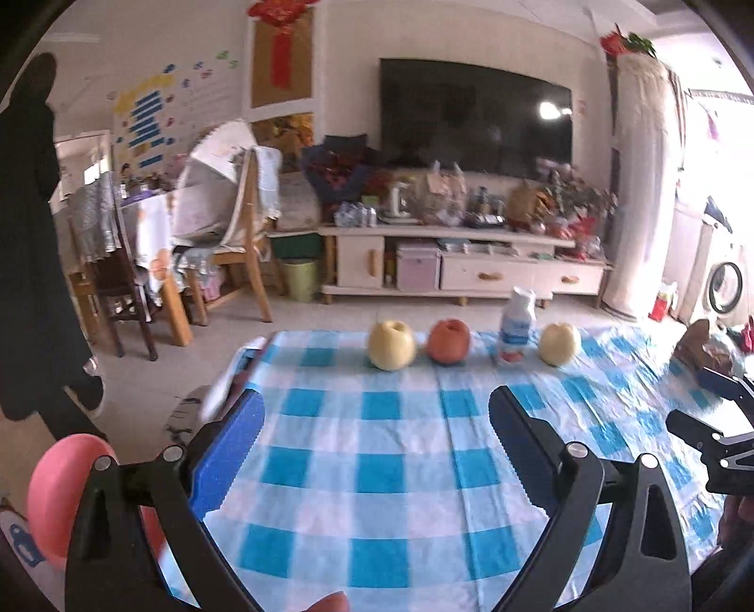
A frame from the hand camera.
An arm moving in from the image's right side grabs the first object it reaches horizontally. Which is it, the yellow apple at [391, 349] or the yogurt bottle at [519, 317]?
the yogurt bottle
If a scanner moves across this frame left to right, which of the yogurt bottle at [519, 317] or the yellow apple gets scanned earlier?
the yellow apple
